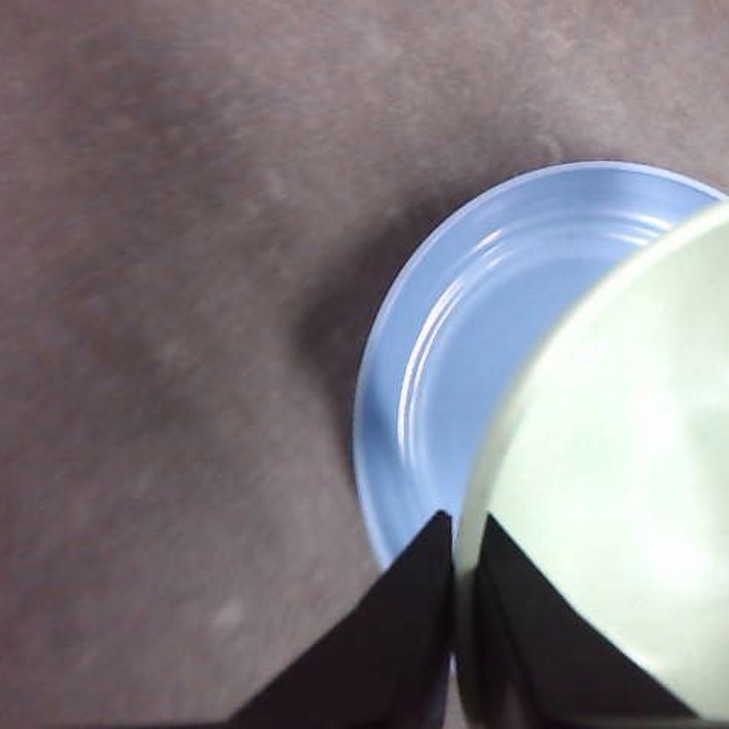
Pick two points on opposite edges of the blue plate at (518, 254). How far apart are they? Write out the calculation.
True size ≈ 15.3 cm
Edges: (357, 480), (620, 162)
Size in pixels = √((620 − 357)² + (480 − 162)²) = 413 px
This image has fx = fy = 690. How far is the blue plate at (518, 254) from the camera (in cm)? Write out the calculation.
Distance = focal length × true size ÷ size in pixels = 690 × 15.3 ÷ 413 = 25.6 cm
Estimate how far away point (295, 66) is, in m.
0.268
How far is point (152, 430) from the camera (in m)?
0.236
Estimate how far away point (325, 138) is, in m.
0.266
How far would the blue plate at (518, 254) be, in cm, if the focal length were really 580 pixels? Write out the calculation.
Distance = focal length × true size ÷ size in pixels = 580 × 15.3 ÷ 413 = 21.5 cm
